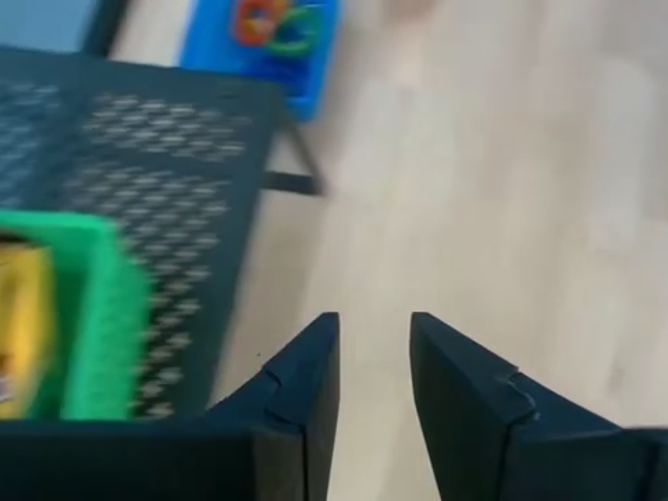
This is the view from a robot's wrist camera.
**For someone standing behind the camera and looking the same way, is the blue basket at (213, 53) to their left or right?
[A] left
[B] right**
A

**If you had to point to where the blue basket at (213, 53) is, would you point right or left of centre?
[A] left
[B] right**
A

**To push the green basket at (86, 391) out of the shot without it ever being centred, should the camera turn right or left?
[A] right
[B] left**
A

